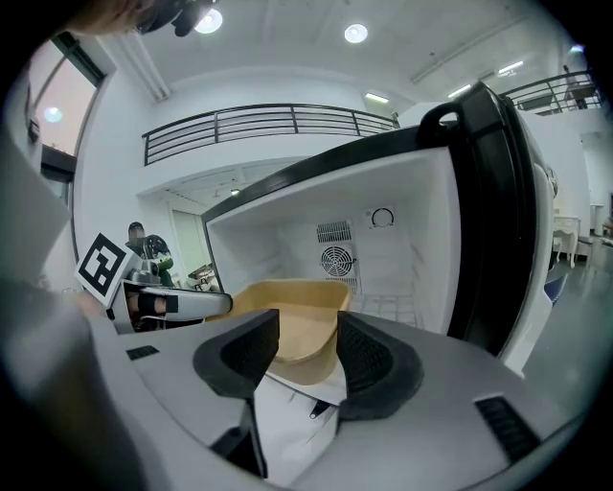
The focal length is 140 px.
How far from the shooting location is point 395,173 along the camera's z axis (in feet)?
0.363

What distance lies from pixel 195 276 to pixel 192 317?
14.083ft

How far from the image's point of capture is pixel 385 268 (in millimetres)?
307

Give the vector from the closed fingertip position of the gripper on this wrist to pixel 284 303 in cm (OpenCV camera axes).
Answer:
(-2.2, 2.6, 6.8)

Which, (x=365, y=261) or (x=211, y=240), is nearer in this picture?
(x=211, y=240)

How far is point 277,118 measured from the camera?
2386 mm

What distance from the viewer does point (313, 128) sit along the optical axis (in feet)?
8.616

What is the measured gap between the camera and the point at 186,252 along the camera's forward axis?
11.073 ft

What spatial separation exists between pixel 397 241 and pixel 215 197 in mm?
4625

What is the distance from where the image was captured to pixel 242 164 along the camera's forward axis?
2.285 m

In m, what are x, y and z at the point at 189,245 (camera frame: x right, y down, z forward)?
(-3.522, 0.103, 3.583)

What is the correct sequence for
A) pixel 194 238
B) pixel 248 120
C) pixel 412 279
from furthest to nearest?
pixel 194 238 → pixel 248 120 → pixel 412 279

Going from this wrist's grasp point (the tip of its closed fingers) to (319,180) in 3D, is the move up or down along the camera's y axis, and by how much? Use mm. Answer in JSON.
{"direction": "up", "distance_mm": 111}

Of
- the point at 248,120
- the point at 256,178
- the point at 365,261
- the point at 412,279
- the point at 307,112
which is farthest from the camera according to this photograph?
the point at 256,178

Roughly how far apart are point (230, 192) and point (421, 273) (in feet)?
14.568

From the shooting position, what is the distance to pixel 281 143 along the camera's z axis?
2.354 meters

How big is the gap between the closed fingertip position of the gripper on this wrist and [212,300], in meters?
0.106

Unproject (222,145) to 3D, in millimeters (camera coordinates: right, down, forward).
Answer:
(-1514, -1706, 2070)

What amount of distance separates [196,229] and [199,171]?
2.833m

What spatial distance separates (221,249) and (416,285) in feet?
1.289

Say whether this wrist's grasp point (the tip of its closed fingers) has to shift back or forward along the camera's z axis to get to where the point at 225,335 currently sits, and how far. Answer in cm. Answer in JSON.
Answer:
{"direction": "back", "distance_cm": 5.0}

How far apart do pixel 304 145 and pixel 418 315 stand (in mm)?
3018

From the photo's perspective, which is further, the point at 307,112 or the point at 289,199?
the point at 307,112

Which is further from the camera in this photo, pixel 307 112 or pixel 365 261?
pixel 307 112

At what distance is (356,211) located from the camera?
1.034 feet

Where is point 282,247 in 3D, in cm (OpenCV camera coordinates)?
(-8.1, 2.0, 44.4)

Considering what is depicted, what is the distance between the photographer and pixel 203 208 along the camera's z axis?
4065 mm
